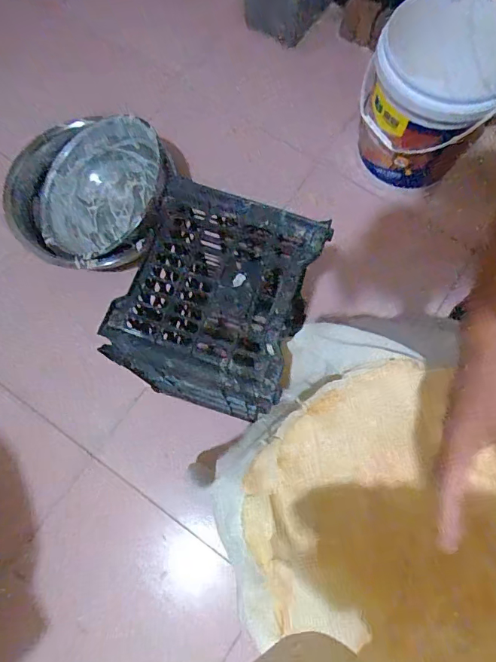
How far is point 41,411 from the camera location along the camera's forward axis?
3.318ft

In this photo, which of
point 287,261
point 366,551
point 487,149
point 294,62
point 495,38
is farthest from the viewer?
point 294,62

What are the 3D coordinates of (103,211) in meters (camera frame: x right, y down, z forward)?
(-0.384, -0.318, 1.151)

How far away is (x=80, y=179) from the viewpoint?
1109mm

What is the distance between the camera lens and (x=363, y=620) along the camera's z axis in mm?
467

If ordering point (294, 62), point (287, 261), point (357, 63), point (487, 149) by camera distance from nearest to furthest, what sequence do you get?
1. point (287, 261)
2. point (487, 149)
3. point (294, 62)
4. point (357, 63)

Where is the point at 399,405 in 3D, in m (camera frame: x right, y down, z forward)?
(0.198, 0.098, 0.557)

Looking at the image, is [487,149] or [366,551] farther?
[487,149]

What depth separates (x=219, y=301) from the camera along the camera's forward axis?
25.62 inches

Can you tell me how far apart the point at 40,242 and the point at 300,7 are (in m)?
0.95

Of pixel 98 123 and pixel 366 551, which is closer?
pixel 366 551

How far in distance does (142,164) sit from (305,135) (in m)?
0.68

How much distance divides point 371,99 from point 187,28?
46.5 centimetres

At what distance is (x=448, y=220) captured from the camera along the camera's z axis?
1.21 metres

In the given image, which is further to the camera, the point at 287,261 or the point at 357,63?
the point at 357,63

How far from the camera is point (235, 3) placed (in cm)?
102.3

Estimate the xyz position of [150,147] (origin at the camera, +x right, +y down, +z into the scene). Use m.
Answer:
(-0.246, -0.462, 1.090)

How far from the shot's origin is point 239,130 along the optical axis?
1.40m

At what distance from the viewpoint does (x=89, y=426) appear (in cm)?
104.3

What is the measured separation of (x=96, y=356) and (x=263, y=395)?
0.60m

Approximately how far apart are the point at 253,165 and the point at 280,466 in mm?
1250

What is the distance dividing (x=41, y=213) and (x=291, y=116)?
85.1cm

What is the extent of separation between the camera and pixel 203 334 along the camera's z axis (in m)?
0.64
